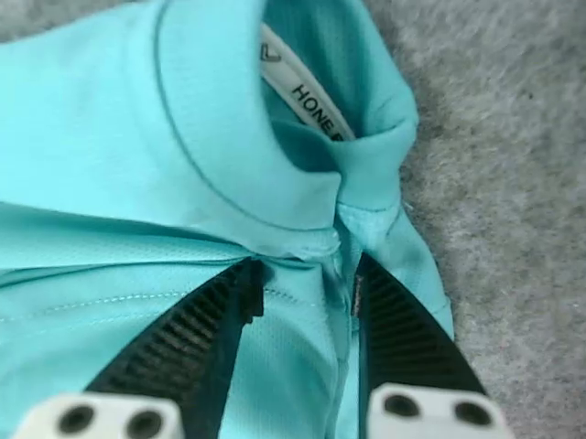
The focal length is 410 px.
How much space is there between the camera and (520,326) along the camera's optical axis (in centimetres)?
14.9

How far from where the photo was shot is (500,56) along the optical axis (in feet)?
0.326

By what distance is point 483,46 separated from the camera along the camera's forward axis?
0.323 ft

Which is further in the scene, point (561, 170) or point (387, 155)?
point (561, 170)

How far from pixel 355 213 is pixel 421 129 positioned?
0.094 feet

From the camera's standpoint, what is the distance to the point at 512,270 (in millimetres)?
135

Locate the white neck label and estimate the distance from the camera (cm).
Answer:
[302, 87], 9.7 cm

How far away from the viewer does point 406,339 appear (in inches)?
3.67

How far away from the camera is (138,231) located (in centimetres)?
11.8

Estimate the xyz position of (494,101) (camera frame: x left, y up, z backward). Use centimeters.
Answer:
(-5.2, 2.9, -10.5)

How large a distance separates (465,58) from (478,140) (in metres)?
0.022

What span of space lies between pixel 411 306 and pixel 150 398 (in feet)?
0.206

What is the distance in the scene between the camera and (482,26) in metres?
0.096

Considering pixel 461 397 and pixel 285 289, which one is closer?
pixel 461 397

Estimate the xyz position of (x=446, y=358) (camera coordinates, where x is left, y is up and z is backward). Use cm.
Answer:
(-3.3, -3.0, -8.8)

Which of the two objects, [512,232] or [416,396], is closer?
[416,396]

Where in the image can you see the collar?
(230,155)

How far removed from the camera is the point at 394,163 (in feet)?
0.311
